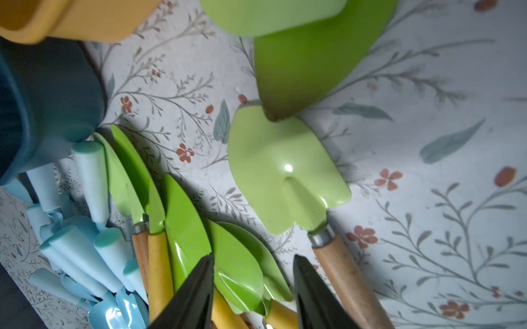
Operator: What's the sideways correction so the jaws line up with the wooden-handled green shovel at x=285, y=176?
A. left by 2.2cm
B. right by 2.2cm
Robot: B. right by 2.2cm
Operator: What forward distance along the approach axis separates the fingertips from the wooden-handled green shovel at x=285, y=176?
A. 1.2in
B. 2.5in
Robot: B. 2.5in
